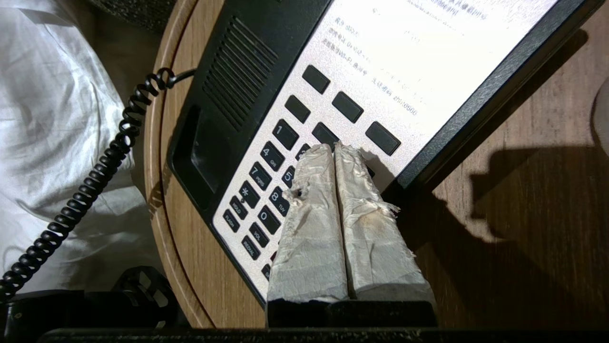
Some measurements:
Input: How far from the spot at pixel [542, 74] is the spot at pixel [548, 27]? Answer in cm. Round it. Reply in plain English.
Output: The segment joining the spot at pixel [548, 27] and the spot at pixel [542, 74] has a length of 5 centimetres.
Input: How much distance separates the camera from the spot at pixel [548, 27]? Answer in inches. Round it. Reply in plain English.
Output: The spot at pixel [548, 27] lies at roughly 4 inches from the camera.
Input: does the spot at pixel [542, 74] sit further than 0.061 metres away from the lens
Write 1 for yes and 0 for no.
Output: 1
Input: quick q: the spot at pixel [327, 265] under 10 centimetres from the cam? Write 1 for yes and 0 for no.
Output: 1
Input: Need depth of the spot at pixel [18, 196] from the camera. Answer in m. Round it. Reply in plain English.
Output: The spot at pixel [18, 196] appears at a camera distance of 0.40 metres.
